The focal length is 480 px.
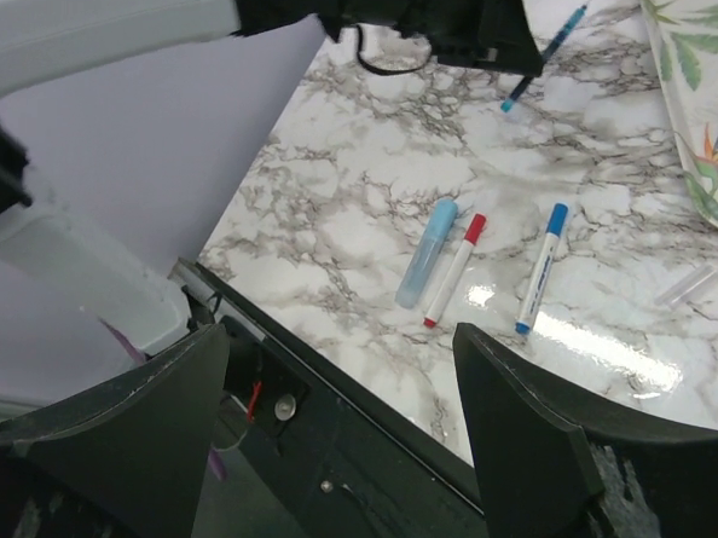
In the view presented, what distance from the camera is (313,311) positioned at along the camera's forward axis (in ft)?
1.87

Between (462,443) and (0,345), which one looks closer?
(462,443)

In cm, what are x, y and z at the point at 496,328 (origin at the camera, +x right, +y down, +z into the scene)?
(12.4, 5.3, 42.8)

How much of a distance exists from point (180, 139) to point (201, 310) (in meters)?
0.34

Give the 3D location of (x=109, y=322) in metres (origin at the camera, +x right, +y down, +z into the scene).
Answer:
(-0.224, 0.048, 0.422)

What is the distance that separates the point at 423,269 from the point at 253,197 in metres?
0.35

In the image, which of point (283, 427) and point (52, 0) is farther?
point (283, 427)

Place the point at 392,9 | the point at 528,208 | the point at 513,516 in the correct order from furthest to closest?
the point at 528,208 → the point at 392,9 → the point at 513,516

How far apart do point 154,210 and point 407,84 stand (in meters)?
0.43

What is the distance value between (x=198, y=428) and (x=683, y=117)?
17.74 inches

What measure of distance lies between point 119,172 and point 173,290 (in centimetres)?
30.8

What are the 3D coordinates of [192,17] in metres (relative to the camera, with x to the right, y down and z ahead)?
(-0.102, -0.154, 0.290)

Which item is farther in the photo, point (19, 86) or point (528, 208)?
point (528, 208)

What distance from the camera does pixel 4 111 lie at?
572mm

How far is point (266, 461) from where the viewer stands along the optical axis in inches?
20.57

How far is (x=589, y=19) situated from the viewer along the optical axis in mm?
494

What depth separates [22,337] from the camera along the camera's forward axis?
2.207 feet

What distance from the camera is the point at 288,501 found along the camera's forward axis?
48.6 centimetres

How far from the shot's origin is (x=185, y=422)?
11.3 cm

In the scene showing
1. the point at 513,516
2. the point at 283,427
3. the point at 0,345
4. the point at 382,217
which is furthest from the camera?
the point at 0,345

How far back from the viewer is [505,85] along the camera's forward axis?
0.53 metres

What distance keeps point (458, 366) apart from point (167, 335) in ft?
1.27

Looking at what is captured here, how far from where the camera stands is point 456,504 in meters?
0.39
